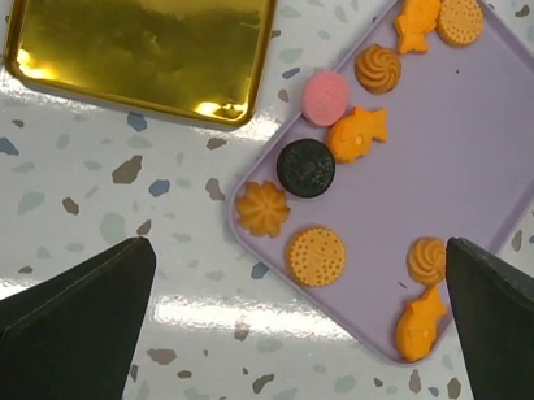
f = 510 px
Centering the tool tip on the tray at <474, 147> calls for a sideways translation of 14.7 centimeters right.
The gripper's remaining advance to be level with the swirl cookie at <376, 64> is 26.1 centimeters.
The forward offset of the tray at <474, 147> from the gripper's fingertips along the tool axis is 24.0 centimeters.
Measured against the claw, the swirl cookie at <376, 64> lies right.
